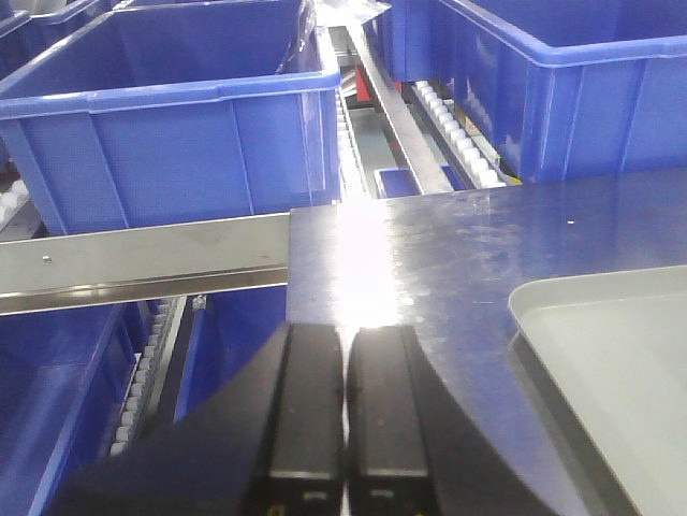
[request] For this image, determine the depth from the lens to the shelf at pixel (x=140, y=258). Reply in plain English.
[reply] Roughly 60.8 cm from the viewpoint.
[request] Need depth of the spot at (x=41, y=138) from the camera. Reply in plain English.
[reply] The depth is 52.0 cm.
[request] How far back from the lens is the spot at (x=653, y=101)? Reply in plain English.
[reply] It's about 55.2 cm away.
